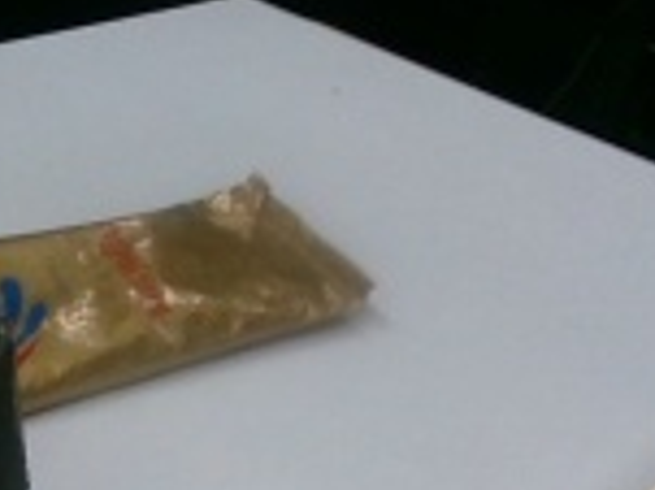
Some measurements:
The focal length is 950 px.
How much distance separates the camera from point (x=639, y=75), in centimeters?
Approx. 186 centimeters
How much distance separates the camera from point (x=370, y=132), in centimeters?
Approx. 57 centimeters
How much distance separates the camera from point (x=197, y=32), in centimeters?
Approx. 68 centimeters
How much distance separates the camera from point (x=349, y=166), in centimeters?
Approx. 52 centimeters
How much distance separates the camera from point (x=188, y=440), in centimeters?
Approx. 33 centimeters
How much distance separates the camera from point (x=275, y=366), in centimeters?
Approx. 37 centimeters
